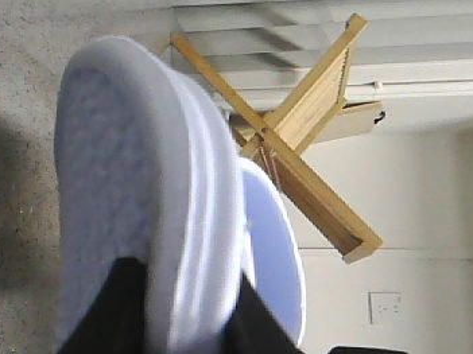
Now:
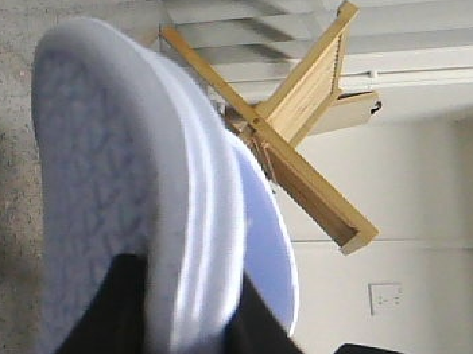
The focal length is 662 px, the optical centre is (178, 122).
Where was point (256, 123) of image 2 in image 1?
[264, 132]
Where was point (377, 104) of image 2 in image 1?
[381, 114]
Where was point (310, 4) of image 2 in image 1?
[319, 16]
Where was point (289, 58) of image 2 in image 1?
[296, 67]
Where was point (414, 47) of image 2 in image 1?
[419, 59]
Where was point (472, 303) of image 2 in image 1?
[471, 313]
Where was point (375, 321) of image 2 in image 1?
[374, 329]
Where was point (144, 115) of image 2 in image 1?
moved
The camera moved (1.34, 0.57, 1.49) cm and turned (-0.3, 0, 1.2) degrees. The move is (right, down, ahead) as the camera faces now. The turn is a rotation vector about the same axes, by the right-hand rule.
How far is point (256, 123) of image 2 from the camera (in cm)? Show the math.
In image 1: (264, 132)
Lens distortion: small
Corrected for the turn = (264, 132) rotated by (0.3, 0, -1.2) degrees = (264, 127)
Parallax in x = 264 - 256 = 8 px, too small to triangulate
Estimated depth: about 92.3 cm
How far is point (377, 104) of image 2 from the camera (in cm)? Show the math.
In image 1: (381, 114)
Lens distortion: small
Corrected for the turn = (381, 114) rotated by (0.3, 0, -1.2) degrees = (381, 106)
Parallax in x = 381 - 377 = 4 px, too small to triangulate
Estimated depth: about 171.2 cm
